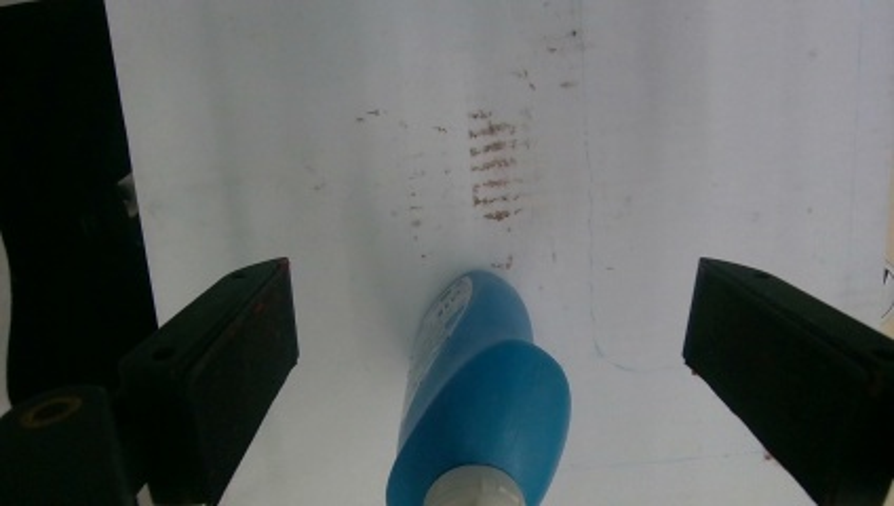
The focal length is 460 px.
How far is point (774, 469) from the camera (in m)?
0.335
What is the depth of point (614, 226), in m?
0.309
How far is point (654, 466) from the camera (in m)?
0.335
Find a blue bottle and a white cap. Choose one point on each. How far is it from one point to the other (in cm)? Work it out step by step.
Blue bottle: pixel (488, 397), depth ≈ 15.4 cm
White cap: pixel (473, 485), depth ≈ 13.7 cm
Gap across the image ≈ 2.2 cm
Depth gap = 15.4 − 13.7 = 1.7 cm
Total distance = √(gap across the image² + depth gap²) = √(2.2² + 1.7²) = 2.8 cm
